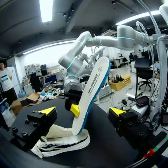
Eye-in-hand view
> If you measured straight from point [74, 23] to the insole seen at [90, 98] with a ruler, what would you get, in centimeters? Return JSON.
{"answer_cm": 372.8}
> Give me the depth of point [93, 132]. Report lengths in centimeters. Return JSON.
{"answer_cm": 26.1}
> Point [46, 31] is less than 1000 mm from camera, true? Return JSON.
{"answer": false}
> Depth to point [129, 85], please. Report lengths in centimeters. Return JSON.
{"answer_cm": 225.9}
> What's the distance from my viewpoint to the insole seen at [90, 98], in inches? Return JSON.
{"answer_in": 6.1}
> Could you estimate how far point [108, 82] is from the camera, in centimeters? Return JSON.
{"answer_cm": 230.6}
